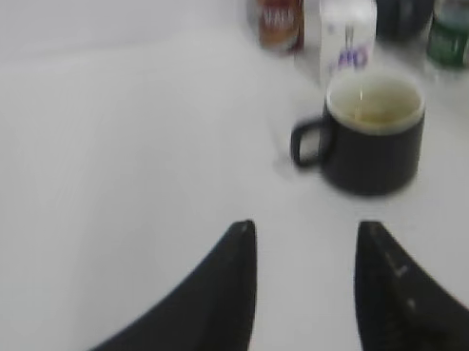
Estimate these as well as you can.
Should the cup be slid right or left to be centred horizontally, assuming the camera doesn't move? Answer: left
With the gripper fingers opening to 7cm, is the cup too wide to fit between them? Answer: yes
